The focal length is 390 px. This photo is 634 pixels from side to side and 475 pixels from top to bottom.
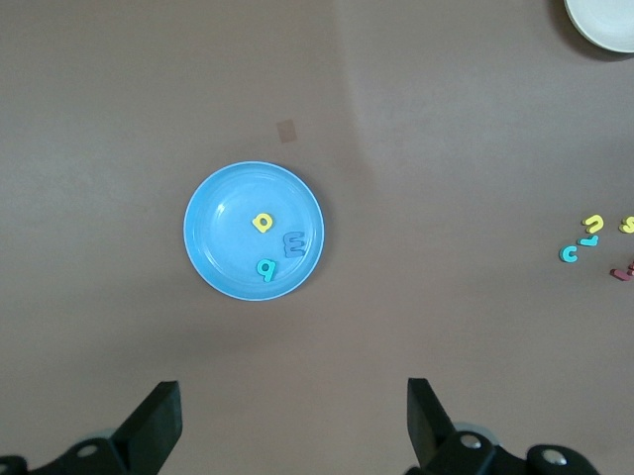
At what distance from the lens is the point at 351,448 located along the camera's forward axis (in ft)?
2.007

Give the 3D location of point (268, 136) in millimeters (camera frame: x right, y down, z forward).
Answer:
(-73, -151, 548)

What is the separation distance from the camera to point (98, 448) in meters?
0.104

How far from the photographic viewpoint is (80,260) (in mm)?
566

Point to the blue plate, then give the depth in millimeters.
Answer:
(223,238), 560 millimeters

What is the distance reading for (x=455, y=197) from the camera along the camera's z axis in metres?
0.564

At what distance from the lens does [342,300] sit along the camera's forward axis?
0.581m

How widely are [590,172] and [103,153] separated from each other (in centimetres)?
71.2

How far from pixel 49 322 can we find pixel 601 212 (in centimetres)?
85.0

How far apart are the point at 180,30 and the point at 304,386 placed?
551mm

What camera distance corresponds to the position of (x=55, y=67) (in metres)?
0.531

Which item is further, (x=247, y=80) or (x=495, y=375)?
(x=495, y=375)

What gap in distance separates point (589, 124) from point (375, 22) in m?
0.343

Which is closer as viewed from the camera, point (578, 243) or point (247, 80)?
point (247, 80)

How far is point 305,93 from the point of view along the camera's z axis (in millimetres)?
542

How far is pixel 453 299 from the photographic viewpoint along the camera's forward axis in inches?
22.97

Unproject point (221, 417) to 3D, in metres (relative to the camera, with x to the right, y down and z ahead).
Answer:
(-0.155, 0.276, 0.601)
